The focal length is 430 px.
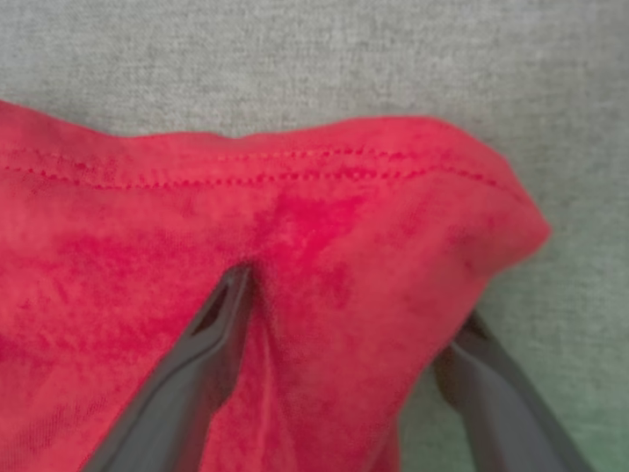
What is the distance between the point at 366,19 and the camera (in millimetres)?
105

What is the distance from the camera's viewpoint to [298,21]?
111 millimetres

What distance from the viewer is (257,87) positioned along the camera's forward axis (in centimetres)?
11.6

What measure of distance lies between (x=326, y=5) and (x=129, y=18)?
0.191ft

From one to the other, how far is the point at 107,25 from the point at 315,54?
0.208ft

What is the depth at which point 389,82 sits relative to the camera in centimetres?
10.4

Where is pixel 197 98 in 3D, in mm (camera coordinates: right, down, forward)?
(-32, -38, 120)

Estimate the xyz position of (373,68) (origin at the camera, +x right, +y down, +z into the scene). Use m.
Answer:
(0.014, -0.041, 0.105)

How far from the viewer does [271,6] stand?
11.4cm

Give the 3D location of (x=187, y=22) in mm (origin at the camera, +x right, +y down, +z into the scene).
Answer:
(-35, -59, 121)

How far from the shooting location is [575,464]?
6.1 centimetres

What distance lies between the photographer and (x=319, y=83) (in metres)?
0.110

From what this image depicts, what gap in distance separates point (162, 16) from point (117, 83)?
0.075ft

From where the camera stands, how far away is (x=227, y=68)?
118mm

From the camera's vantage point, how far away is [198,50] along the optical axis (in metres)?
0.120
